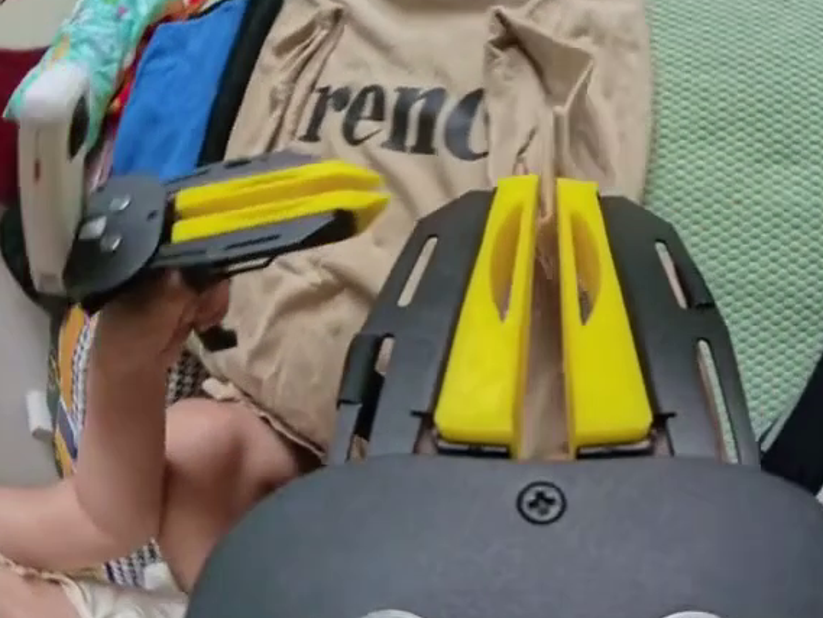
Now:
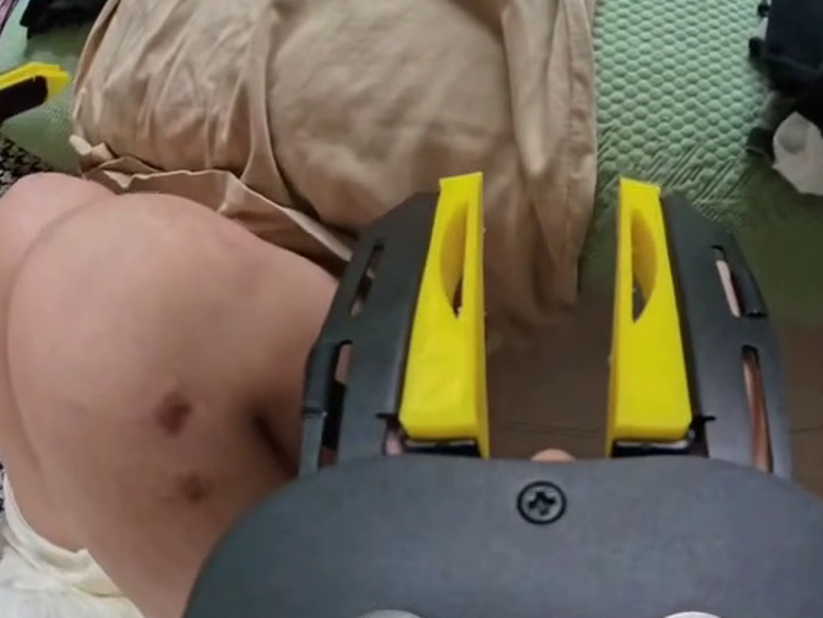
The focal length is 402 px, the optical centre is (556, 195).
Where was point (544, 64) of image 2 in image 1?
hidden
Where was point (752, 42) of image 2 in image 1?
hidden
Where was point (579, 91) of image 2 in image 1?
hidden
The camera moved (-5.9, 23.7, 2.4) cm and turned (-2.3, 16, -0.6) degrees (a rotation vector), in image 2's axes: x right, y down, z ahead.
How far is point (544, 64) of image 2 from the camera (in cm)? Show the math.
In image 1: hidden, so can't triangulate
Depth: about 18.3 cm
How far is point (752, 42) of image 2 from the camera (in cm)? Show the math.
In image 1: hidden, so can't triangulate
Depth: about 18.5 cm
